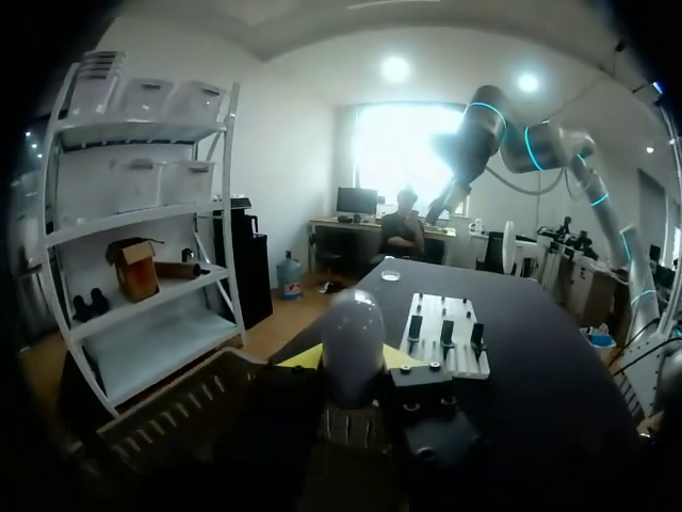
Question: what is distance of point x=415, y=265 to the camera
(a) 2.6 metres
(b) 1.5 metres
(c) 0.5 metres
(d) 0.9 metres
Answer: d

Question: what is distance of point x=424, y=190 to the camera
(a) 0.4 metres
(b) 0.7 metres
(c) 2.8 metres
(d) 1.4 metres
Answer: c

Question: what is distance of point x=498, y=266 to the camera
(a) 0.5 metres
(b) 0.3 metres
(c) 1.6 metres
(d) 0.9 metres
Answer: c

Question: what is distance of point x=181, y=303 to the camera
(a) 0.8 metres
(b) 2.3 metres
(c) 1.4 metres
Answer: c

